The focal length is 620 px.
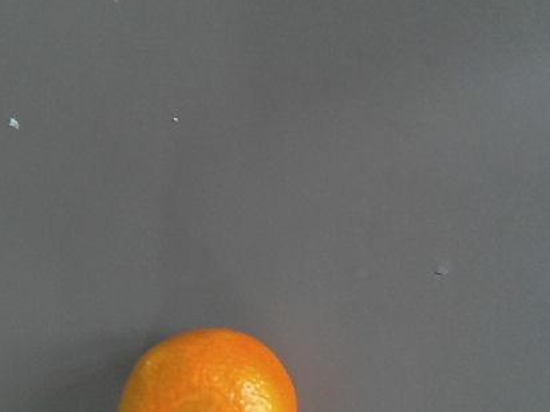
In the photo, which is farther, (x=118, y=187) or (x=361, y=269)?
(x=118, y=187)

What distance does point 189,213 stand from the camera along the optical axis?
29.3 centimetres

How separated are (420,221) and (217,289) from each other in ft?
0.32

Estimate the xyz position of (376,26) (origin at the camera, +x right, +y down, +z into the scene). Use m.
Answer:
(0.046, -0.082, 0.284)

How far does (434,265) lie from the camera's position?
0.881 feet

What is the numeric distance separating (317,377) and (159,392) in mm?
74

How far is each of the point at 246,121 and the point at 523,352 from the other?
0.529 feet

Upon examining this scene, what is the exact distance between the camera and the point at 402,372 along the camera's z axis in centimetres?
26.6

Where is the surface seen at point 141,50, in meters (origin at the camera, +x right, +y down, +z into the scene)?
(-0.064, -0.075, 0.305)

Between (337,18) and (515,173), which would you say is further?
(337,18)

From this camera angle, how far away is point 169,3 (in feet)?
1.00

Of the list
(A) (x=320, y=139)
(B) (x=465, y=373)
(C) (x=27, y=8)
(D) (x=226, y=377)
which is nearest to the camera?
(D) (x=226, y=377)

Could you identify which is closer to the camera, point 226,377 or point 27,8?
point 226,377

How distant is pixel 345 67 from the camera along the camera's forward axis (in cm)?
28.5

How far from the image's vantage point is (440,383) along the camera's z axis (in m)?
0.26

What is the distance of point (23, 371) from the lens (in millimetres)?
300

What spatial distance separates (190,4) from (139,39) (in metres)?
0.03

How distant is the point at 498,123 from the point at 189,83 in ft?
0.47

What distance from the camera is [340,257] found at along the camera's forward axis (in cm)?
27.7

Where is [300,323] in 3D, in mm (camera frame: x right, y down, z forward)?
(11, 53, 277)

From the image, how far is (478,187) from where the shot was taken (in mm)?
269

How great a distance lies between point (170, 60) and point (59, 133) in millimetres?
65

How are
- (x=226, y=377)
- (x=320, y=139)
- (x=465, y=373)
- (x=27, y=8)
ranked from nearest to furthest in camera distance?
(x=226, y=377) < (x=465, y=373) < (x=320, y=139) < (x=27, y=8)
